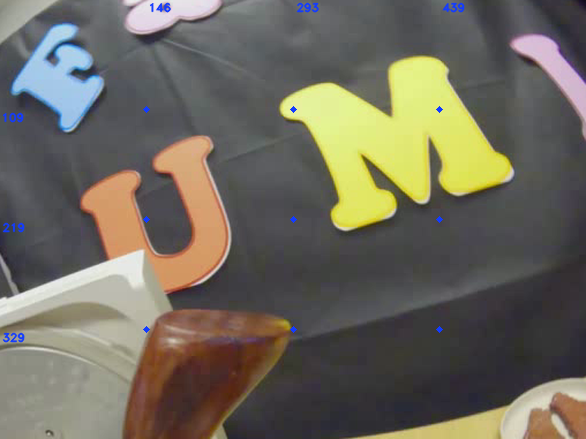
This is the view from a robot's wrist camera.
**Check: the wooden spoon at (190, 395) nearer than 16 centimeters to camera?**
Yes

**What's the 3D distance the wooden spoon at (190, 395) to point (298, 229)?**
Roughly 61.4 centimeters

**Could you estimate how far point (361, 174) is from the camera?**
Roughly 67.6 centimeters

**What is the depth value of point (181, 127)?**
Roughly 74.8 centimeters

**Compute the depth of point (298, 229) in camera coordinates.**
Roughly 67.9 centimeters

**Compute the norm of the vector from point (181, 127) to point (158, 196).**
Roughly 17.8 centimeters

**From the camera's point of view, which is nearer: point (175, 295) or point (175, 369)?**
Point (175, 369)

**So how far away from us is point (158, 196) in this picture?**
Roughly 73.8 centimeters

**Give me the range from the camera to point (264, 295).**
Roughly 66.5 centimeters

